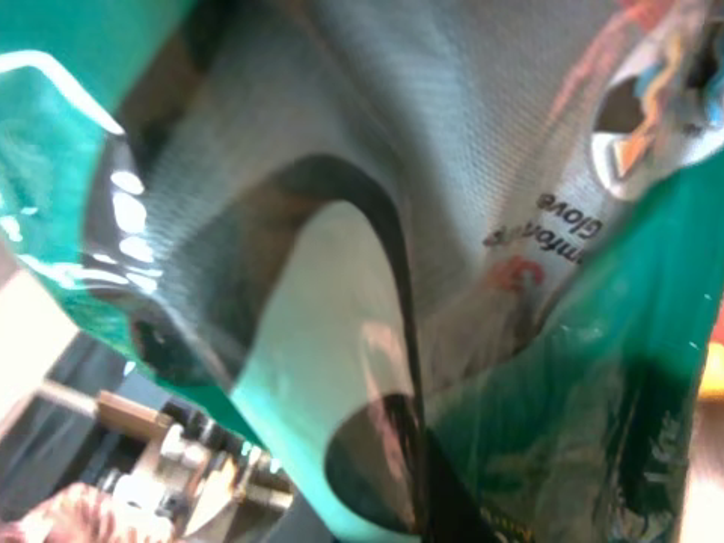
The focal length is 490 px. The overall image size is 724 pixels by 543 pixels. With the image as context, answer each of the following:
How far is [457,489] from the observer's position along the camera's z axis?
2.65 inches

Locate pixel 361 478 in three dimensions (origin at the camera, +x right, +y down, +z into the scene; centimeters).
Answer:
(0.0, 2.8, 6.5)

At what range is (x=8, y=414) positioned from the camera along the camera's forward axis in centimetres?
289.0

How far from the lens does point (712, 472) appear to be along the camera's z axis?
228mm

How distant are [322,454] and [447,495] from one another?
1.8 centimetres

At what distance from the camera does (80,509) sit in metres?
1.20

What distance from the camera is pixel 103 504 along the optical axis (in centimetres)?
123.6

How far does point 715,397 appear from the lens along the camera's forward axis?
0.24 m

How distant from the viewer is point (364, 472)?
0.214ft

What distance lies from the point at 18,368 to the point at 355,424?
355.6 centimetres

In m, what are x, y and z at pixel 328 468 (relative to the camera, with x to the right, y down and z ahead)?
(-0.004, 0.026, 0.065)

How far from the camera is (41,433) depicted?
2890mm

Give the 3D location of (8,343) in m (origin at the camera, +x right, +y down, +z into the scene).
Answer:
(-2.051, 0.417, 2.924)

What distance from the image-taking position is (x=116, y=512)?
1.24 metres
